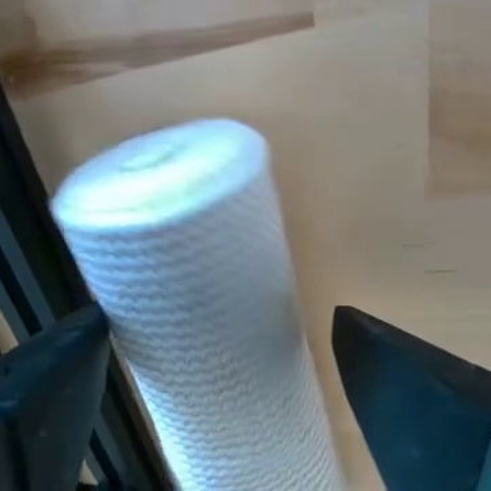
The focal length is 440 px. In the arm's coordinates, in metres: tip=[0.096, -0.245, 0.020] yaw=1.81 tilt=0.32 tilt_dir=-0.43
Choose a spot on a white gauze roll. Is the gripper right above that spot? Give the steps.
White gauze roll: pixel (191, 292)
Spot straight below the gripper: (228, 326)
Error right in the picture ≈ -0.007 m
Error up in the picture ≈ 0.023 m
Picture right, in the arm's axes = (cos(yaw), sin(yaw)) = (cos(1.81), sin(1.81)) = (-0.237, 0.972)
Picture up, in the arm's axes = (-sin(yaw), cos(yaw)) = (-0.972, -0.237)
Move = error right × picture right + error up × picture up = -0.007 × (-0.237, 0.972) + 0.023 × (-0.972, -0.237) = (-0.021, -0.012) m
New position = tip + move = (0.096, -0.245) + (-0.021, -0.012) = (0.075, -0.257) m
Length of the move = √((-0.021)² + (-0.012)²) = 0.024 m
Lined up (within 0.02 m)? 0.024 ≥ 0.02, so no
